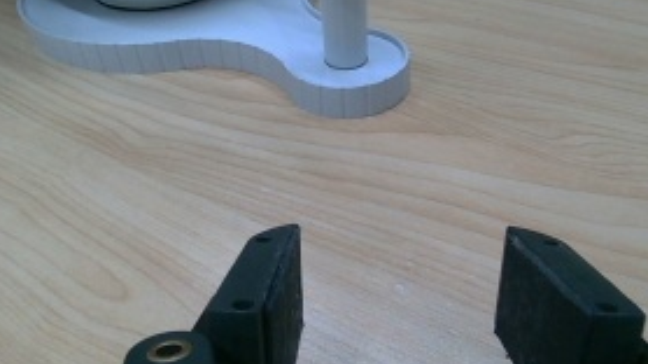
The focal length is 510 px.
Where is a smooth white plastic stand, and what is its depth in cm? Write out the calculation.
Location: (250, 31)
Edges: (38, 43), (402, 43)
Apparent span = 402 - 38 = 364 px
Actual span: about 18.7 cm
Distance = focal length * actual span / apparent span = 510 * 18.7 / 364 = 26.2 cm
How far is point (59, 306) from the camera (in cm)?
15.6
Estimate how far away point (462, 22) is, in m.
0.29
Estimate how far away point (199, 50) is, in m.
0.25
